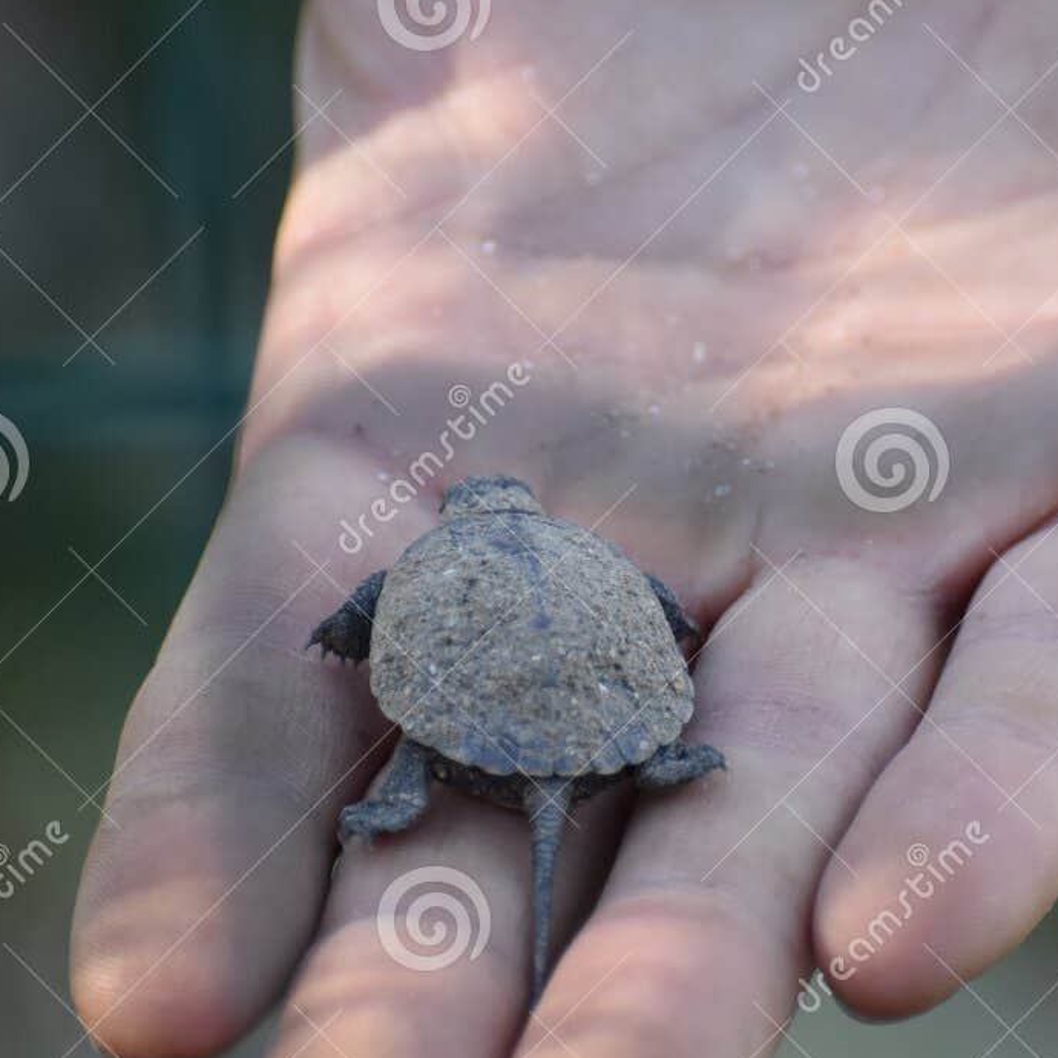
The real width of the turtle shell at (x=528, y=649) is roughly 0.03 m.
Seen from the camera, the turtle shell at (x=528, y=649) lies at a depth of 0.20 m.
